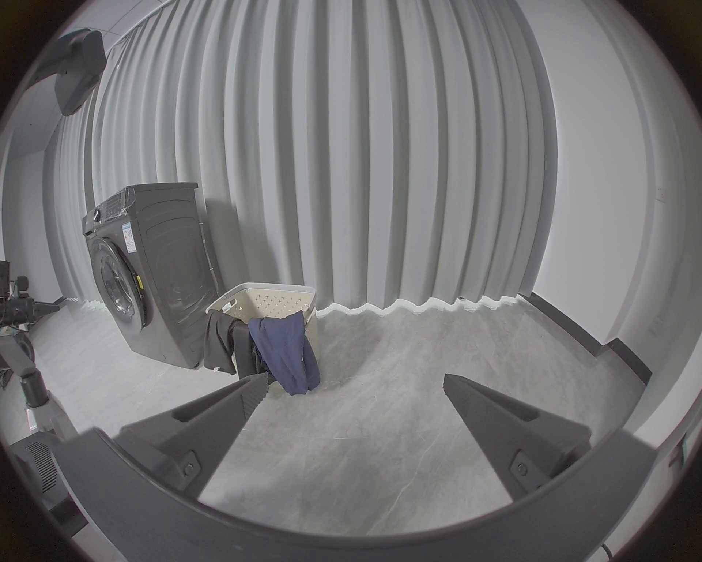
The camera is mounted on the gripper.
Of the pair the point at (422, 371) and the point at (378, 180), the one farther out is the point at (378, 180).
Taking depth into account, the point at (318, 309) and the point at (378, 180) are 81.5 cm apart.
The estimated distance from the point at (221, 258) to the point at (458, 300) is 157.4 cm.
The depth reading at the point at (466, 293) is 117.8 cm.
